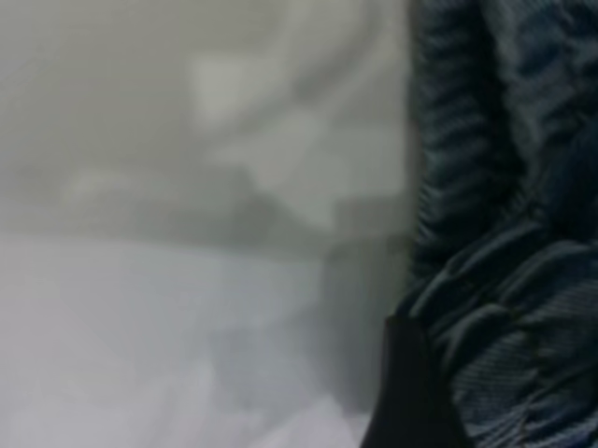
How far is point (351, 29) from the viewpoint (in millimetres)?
147

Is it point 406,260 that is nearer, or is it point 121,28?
point 121,28

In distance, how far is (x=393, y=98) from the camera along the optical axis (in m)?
0.157

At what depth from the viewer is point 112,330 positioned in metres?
0.141

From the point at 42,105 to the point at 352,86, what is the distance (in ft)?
0.245

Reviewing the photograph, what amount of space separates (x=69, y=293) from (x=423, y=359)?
0.270 ft

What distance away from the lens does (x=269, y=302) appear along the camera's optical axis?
156 mm

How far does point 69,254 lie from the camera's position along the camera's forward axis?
0.132 meters

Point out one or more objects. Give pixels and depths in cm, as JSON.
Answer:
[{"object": "waistband", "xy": [486, 186], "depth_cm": 15.9}]

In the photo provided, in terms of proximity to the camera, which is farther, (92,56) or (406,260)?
(406,260)

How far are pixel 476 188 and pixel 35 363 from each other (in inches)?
4.76

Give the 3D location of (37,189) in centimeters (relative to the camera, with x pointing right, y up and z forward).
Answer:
(-5.8, 0.9, 12.6)

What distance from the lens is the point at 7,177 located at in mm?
123

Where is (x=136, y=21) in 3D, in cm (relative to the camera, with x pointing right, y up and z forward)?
(-3.7, 4.6, 12.6)

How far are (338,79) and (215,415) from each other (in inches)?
3.80

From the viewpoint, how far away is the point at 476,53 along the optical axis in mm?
155

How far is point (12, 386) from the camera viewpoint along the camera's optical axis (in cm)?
13.4
